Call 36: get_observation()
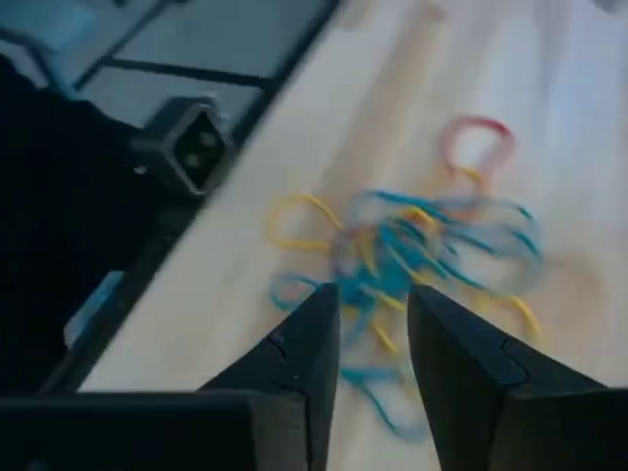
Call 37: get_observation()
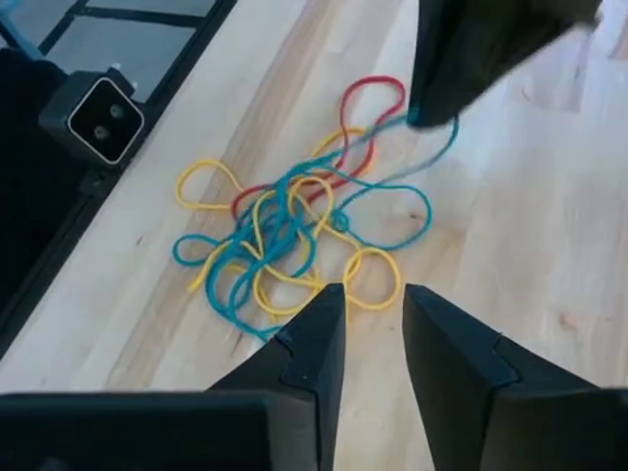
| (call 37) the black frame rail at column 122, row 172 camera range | 29.6 cm |
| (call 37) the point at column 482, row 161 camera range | 24.1 cm |
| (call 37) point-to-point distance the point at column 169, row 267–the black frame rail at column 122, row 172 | 8.7 cm |
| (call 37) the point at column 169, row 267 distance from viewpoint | 25.6 cm |
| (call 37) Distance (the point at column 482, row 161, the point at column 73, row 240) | 25.8 cm |
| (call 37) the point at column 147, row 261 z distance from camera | 26.1 cm |
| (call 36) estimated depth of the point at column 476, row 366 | 6.6 cm |
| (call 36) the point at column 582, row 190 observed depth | 22.9 cm |
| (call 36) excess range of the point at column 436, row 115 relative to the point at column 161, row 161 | 4.3 cm |
